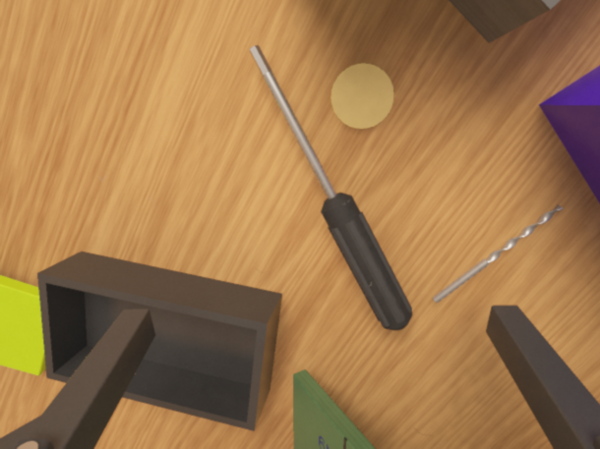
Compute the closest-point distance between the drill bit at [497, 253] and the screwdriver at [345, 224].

1.0 centimeters

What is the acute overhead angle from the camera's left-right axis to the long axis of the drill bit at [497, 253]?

47°

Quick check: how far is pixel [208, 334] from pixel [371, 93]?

12.7 centimeters

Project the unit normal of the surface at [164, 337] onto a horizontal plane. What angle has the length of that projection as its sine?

0°

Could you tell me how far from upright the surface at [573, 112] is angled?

0°

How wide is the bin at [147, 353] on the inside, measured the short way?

4.6 centimeters

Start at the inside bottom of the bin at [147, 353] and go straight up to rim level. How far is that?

2.1 centimeters

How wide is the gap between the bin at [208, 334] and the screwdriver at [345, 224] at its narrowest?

3.4 centimeters

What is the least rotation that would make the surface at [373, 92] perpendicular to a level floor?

90°

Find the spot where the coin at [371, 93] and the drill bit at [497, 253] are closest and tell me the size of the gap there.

6.5 centimeters

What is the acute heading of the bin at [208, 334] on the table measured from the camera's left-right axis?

7°

